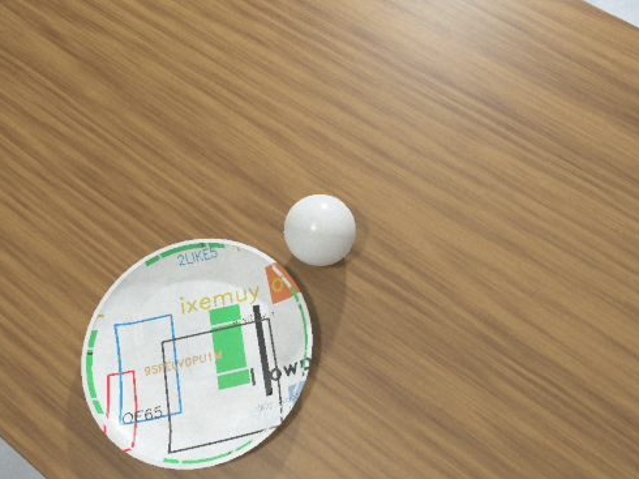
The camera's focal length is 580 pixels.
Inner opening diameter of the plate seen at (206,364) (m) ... 0.168
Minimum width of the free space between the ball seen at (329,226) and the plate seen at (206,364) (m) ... 0.014
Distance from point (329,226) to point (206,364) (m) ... 0.144
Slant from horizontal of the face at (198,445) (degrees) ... 29
